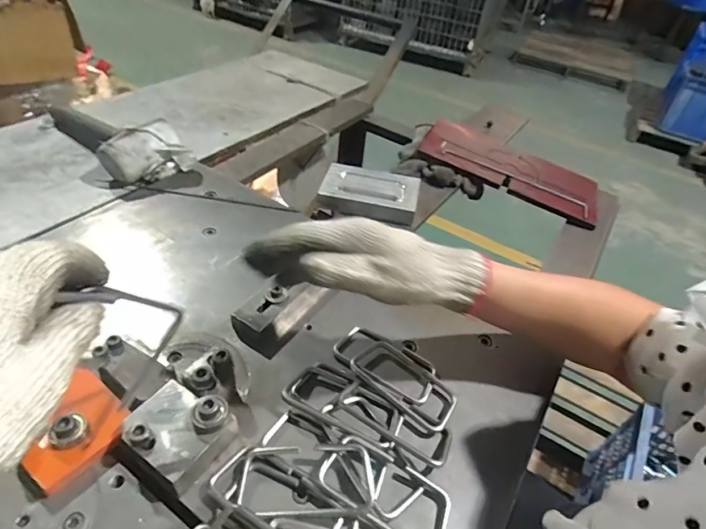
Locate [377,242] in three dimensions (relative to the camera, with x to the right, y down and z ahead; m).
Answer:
(0.018, -0.017, 0.326)

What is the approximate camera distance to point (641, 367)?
0.383 metres

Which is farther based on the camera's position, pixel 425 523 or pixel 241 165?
pixel 241 165

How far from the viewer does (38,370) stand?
0.188 m

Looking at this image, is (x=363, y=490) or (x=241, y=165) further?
(x=241, y=165)

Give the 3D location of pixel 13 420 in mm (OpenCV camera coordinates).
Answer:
(-136, 62, 175)

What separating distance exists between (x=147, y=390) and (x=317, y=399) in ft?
0.493

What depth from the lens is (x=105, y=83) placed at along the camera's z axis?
4.028 ft

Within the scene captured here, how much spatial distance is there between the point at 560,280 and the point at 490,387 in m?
0.127

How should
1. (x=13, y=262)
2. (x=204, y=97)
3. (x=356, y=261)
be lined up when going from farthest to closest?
(x=204, y=97), (x=356, y=261), (x=13, y=262)

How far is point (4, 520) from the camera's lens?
1.045 ft

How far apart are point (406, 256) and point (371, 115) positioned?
726 mm

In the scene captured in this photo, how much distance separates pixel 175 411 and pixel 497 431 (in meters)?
0.285

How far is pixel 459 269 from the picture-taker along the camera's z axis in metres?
0.349

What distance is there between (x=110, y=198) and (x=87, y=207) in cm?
3.3

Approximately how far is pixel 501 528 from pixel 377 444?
11.6 centimetres

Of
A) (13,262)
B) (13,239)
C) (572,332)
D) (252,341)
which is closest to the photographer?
(13,262)

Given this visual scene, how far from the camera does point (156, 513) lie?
32.9 centimetres

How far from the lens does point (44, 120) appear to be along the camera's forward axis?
0.769 meters

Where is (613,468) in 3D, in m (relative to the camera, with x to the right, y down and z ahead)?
(0.598, 0.468, 1.004)

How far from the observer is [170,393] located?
14.70 inches

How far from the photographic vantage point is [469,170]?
0.751 meters

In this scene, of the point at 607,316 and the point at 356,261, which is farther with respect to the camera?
the point at 607,316
